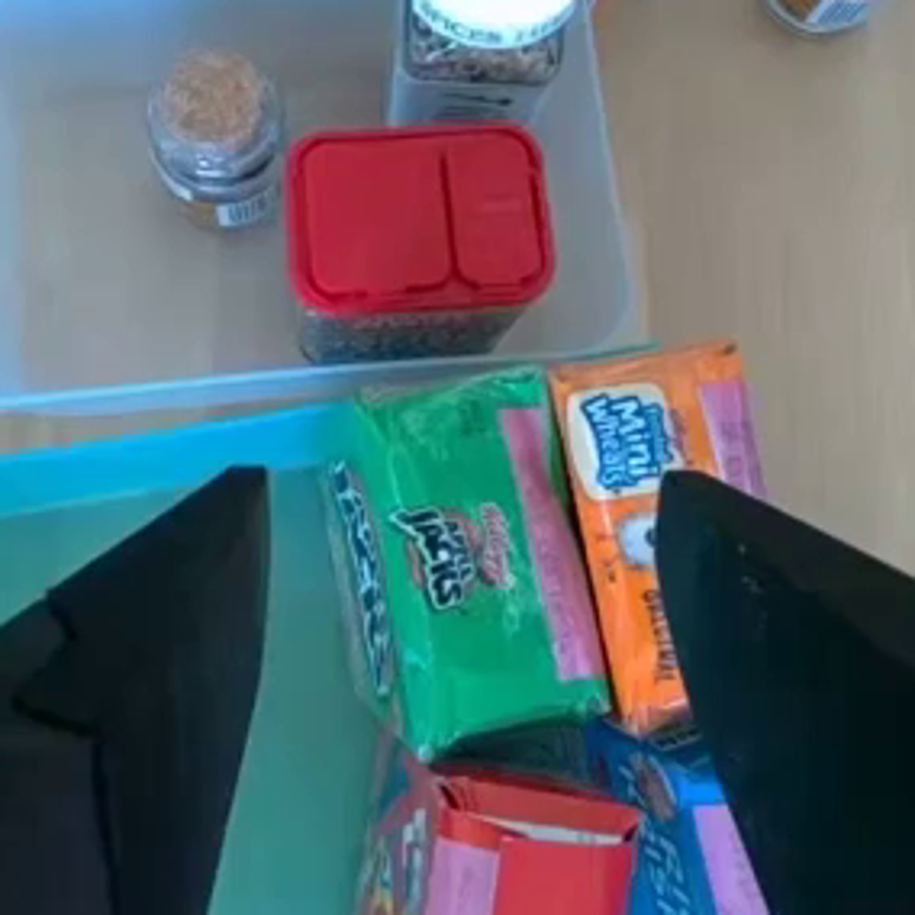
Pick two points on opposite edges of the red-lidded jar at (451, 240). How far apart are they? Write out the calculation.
True span: about 6.5 cm
Edges: (291, 250), (551, 234)
Apparent span = sqrt((551 - 291)^2 + (250 - 234)^2) = 260 px
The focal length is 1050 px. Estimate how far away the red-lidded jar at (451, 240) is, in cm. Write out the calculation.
Depth = focal length * true span / apparent span = 1050 * 6.5 / 260 = 26.2 cm
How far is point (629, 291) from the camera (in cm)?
27.5
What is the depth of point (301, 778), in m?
0.307
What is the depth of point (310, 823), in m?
0.305
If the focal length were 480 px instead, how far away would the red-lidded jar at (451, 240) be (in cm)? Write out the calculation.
Depth = focal length * true span / apparent span = 480 * 6.5 / 260 = 12.0 cm
